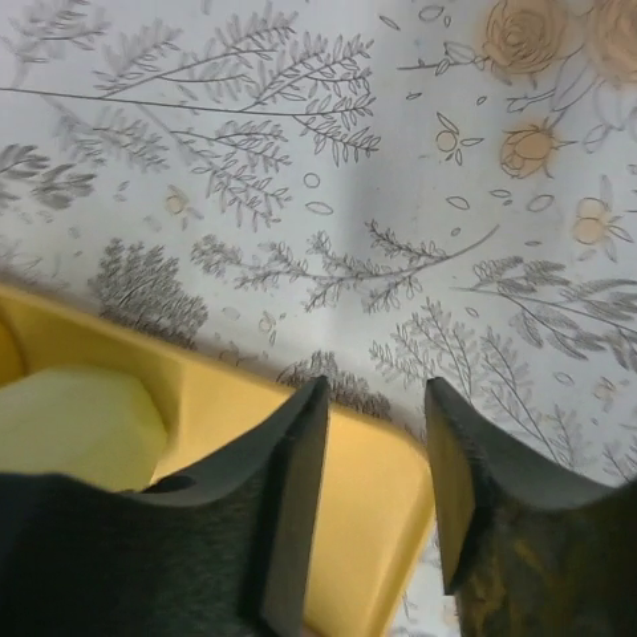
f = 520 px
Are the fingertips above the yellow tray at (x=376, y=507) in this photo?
Yes.
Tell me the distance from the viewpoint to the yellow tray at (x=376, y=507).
24.8 centimetres from the camera.
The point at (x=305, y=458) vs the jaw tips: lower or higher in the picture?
The point at (x=305, y=458) is lower in the picture.
